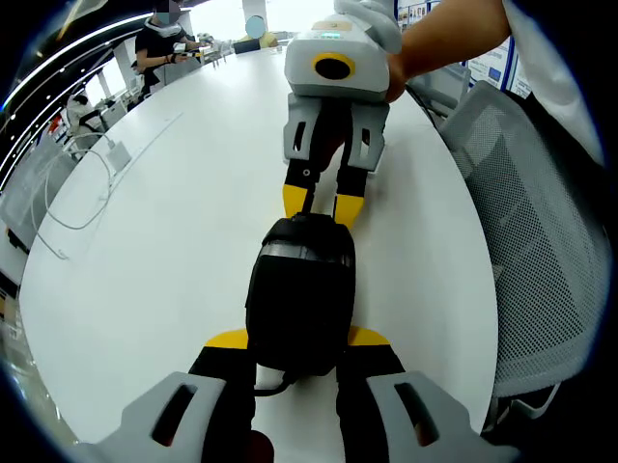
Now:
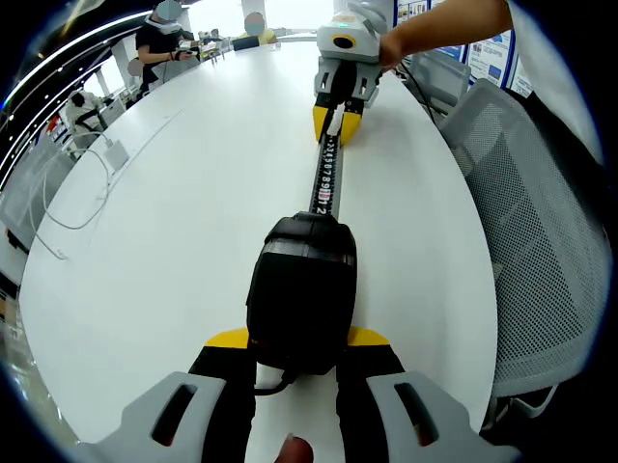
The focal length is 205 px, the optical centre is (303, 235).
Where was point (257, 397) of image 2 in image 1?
[257, 398]
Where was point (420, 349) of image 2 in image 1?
[420, 350]
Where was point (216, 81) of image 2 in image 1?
[218, 84]
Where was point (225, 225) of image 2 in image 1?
[226, 226]
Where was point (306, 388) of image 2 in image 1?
[306, 388]
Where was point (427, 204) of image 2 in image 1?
[426, 206]
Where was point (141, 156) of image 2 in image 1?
[143, 158]
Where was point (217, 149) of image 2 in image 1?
[219, 151]
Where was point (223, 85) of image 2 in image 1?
[224, 88]
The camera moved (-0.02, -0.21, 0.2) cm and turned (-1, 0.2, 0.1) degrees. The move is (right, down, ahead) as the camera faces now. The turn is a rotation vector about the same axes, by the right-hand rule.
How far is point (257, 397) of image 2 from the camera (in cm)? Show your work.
Same point in image 1: (257, 398)
Lens distortion: too large to triangulate
Depth ~ 11.2 cm
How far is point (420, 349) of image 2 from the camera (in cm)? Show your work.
Same point in image 1: (420, 350)
Lens distortion: too large to triangulate
Depth ~ 13.1 cm
